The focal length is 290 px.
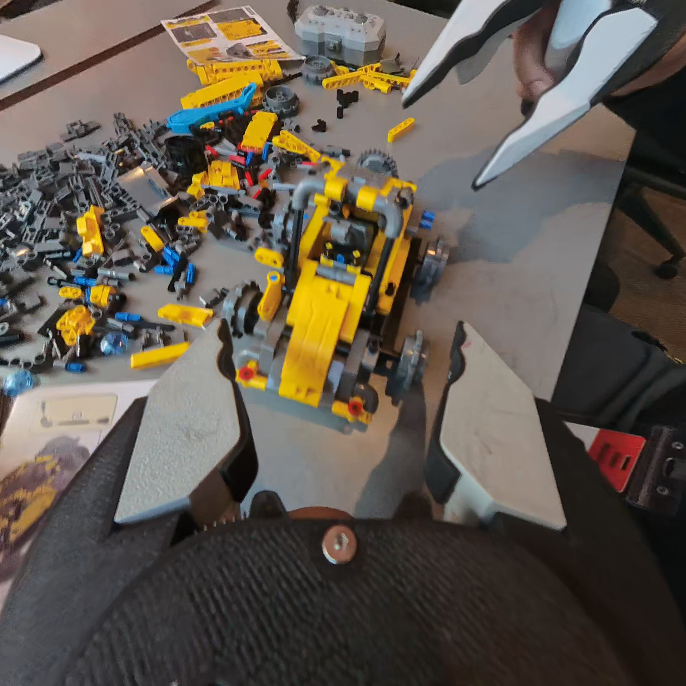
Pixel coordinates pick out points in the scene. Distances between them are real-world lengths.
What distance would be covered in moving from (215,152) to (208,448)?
312 mm

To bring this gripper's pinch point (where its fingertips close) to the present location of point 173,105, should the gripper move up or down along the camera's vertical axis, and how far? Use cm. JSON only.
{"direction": "up", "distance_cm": 24.6}

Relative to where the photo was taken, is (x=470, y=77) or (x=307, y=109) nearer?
(x=470, y=77)

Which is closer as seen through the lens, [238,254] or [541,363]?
[541,363]

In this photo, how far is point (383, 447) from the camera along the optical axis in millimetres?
178

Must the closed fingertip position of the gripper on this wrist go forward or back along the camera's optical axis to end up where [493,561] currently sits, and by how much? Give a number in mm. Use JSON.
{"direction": "back", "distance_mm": 104}

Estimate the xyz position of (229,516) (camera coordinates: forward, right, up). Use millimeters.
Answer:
(72, -28, -44)

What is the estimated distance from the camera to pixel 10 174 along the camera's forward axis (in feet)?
0.822

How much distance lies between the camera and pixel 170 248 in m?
0.228

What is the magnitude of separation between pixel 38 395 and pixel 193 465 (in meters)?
0.196

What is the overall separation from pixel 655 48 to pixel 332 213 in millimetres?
183

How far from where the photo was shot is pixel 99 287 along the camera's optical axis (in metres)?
0.209

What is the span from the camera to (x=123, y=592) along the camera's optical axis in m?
0.046

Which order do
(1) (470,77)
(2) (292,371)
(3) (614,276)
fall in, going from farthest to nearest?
(3) (614,276)
(1) (470,77)
(2) (292,371)

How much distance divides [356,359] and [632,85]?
0.947 feet

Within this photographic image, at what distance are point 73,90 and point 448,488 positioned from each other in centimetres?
51.9

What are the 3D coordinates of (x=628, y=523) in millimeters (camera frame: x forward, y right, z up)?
(56, 56, -35)

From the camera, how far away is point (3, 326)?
194 mm

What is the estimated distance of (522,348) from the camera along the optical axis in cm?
20.9

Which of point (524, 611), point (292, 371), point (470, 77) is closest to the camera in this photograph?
point (524, 611)

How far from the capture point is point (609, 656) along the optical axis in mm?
40

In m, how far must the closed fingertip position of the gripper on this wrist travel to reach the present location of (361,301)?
0.018

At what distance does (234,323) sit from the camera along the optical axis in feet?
0.596

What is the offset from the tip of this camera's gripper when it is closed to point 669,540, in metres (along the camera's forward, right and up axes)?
(0.023, 0.199, -0.135)

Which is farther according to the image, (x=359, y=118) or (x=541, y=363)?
(x=359, y=118)

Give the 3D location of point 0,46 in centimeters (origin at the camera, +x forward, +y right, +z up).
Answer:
(34.4, -41.0, 35.4)

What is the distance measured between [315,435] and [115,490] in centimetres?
12.5
